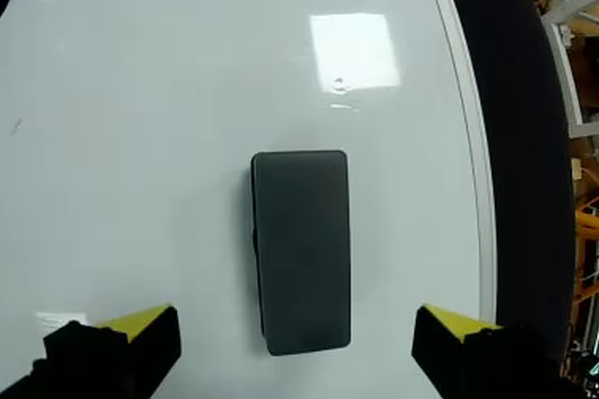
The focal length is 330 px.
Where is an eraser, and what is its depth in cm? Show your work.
Location: (302, 227)
Edges: (255, 254), (350, 251)
Apparent size = sqrt((350 - 255)**2 + (254 - 251)**2) = 95 px
Actual size ~ 4.6 cm
Depth = focal length * actual size / apparent size = 330 * 4.6 / 95 = 16.0 cm
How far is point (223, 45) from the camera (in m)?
0.197
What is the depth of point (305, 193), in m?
0.157
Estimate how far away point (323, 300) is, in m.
0.160
